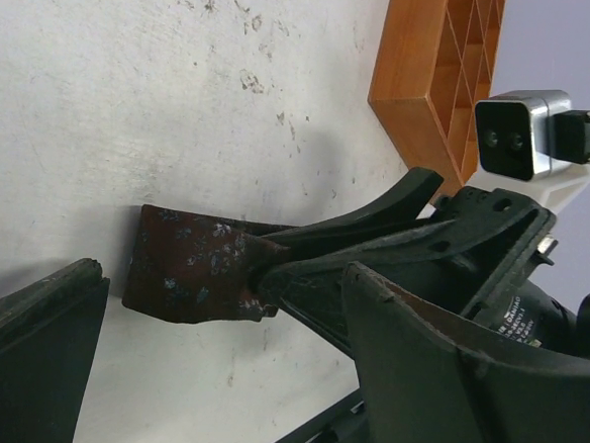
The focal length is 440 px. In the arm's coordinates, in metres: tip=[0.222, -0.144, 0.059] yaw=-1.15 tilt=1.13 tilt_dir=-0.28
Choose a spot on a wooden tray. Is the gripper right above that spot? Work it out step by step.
Wooden tray: at (445, 10)
Where the gripper would land: (179, 260)
Error right in the picture ≈ 0.284 m
Error up in the picture ≈ 0.162 m
Picture right, in the arm's axes = (cos(yaw), sin(yaw)) = (cos(-1.15), sin(-1.15)) = (0.408, -0.913)
Picture up, in the arm's axes = (-sin(yaw), cos(yaw)) = (0.913, 0.408)
Move = error right * picture right + error up * picture up = 0.284 * (0.408, -0.913) + 0.162 * (0.913, 0.408) = (0.264, -0.193) m
Target = tip + move = (0.222, -0.144) + (0.264, -0.193) = (0.486, -0.337) m
Length of the move = sqrt(0.264^2 + (-0.193)^2) = 0.327 m
Lined up (within 0.02 m)? 0.327 >= 0.02, so no
